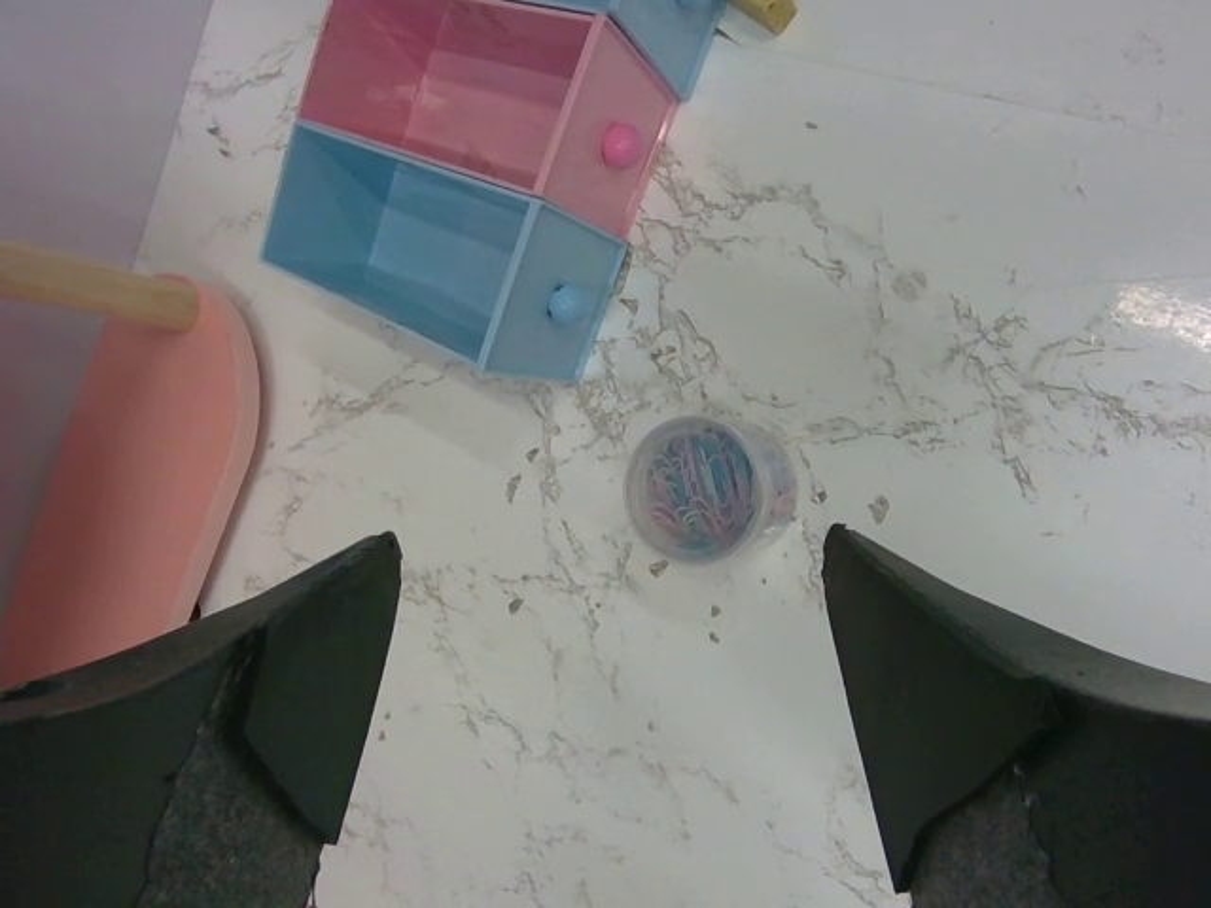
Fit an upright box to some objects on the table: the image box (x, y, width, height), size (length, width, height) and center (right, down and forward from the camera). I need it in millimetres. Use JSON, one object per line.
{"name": "clear paper clip container", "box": [626, 416, 171, 146], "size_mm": [66, 55, 52], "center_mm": [46, 15, 313]}
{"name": "blue drawer", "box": [263, 125, 363, 255], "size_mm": [175, 84, 78], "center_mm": [-83, -102, 372]}

